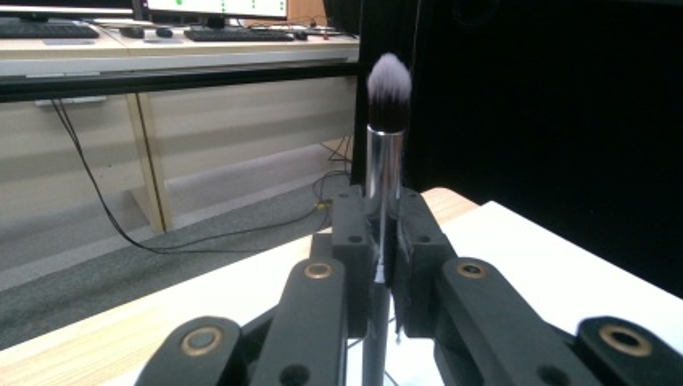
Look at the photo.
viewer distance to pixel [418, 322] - 81mm
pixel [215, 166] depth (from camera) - 1476mm
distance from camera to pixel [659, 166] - 811mm
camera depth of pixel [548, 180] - 1038mm
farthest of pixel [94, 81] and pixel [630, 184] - Pixel [630, 184]
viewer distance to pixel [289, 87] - 1543mm
